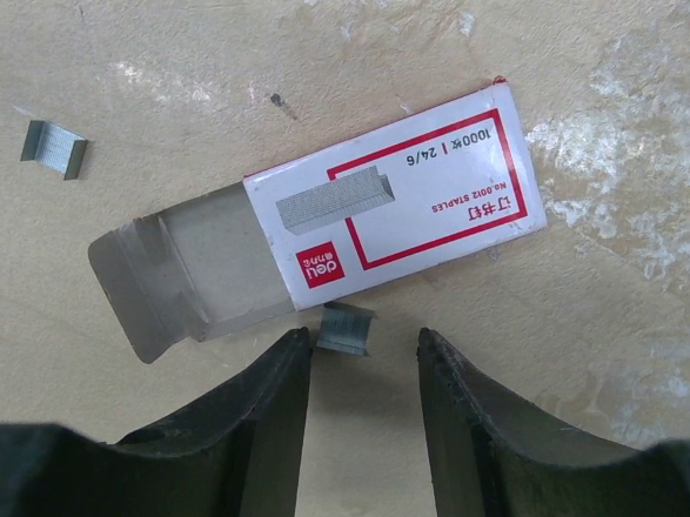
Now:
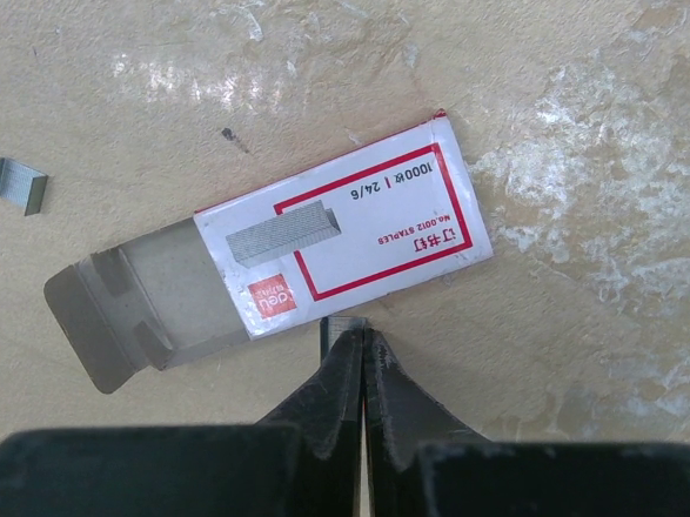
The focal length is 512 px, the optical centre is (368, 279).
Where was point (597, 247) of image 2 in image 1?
[645, 222]
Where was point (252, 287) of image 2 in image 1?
[300, 255]
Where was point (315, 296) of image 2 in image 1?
[364, 265]
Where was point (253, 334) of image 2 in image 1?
[298, 304]
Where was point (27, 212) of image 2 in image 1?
[65, 177]
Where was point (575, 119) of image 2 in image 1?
[628, 92]
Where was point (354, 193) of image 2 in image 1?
[410, 159]
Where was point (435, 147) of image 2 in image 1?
[494, 113]
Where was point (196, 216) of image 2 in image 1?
[246, 181]
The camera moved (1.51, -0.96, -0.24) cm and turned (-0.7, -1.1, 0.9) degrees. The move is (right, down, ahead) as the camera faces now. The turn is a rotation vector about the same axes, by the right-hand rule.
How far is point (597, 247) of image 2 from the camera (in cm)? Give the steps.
Match in image 1: (645, 222)
Lens distortion: small
Corrected for the turn = (645, 222) rotated by (0.7, 1.1, -0.9) degrees = (657, 211)
Parallax in x = 657 - 597 = 60 px
Pixels from centre = 657 - 368 = 289 px
Depth = (focal length · move right - pixels from centre · move ahead) / parallax = (512 · 1.51 - 289 · (-0.24)) / 60 = (773.12 - (-69.36)) / 60 = 842.48 / 60 = 14.0 cm
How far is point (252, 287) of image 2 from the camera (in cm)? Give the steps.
Match in image 1: (300, 255)
Lens distortion: small
Corrected for the turn = (300, 255) rotated by (0.7, 1.1, -0.9) degrees = (310, 250)
Parallax in x = 310 - 252 = 58 px
Pixels from centre = 310 - 368 = -58 px
Depth = (focal length · move right - pixels from centre · move ahead) / parallax = (512 · 1.51 - (-58) · (-0.24)) / 58 = (773.12 - 13.92) / 58 = 759.2 / 58 = 13.1 cm
